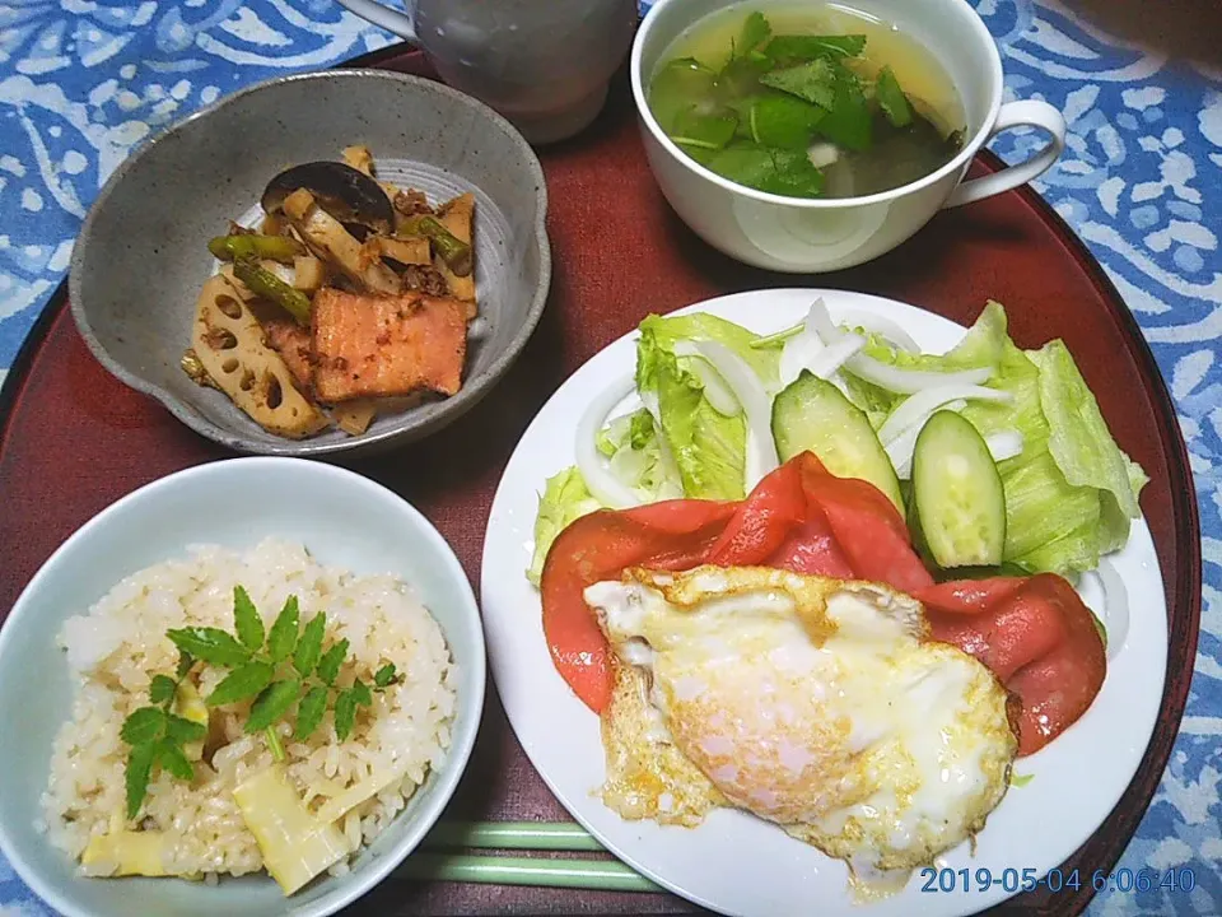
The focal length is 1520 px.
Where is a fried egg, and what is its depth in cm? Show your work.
Pixel: (802, 716)
Edges: (603, 632), (1008, 781)
Apparent size = sqrt((1008 - 603)**2 + (781 - 632)**2) = 432 px
Physical size ~ 12.1 cm
Distance = focal length * physical size / apparent size = 1520 * 12.1 / 432 = 42.6 cm
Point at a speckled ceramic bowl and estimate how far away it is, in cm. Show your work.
Pixel: (229, 185)
Edges: (69, 280), (542, 185)
Apparent size = sqrt((542 - 69)**2 + (280 - 185)**2) = 482 px
Physical size ~ 17.3 cm
Distance = focal length * physical size / apparent size = 1520 * 17.3 / 482 = 54.6 cm
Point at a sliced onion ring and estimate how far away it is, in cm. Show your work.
Pixel: (887, 371)
Edges: (807, 320), (983, 383)
Apparent size = sqrt((983 - 807)**2 + (383 - 320)**2) = 187 px
Physical size ~ 6.1 cm
Distance = focal length * physical size / apparent size = 1520 * 6.1 / 187 = 49.6 cm
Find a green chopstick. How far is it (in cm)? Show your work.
Pixel: (518, 865)
Edges: (411, 855), (661, 888)
Apparent size = sqrt((661 - 411)**2 + (888 - 855)**2) = 252 px
Physical size ~ 7.4 cm
Distance = focal length * physical size / apparent size = 1520 * 7.4 / 252 = 44.6 cm
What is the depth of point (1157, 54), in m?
0.658
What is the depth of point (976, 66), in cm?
51.8
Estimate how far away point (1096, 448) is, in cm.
48.6
